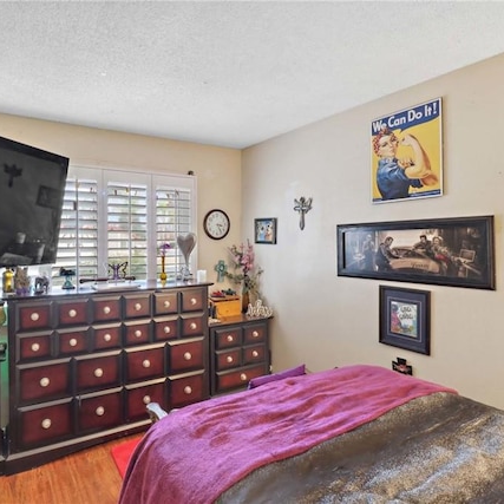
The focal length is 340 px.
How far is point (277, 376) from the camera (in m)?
2.080
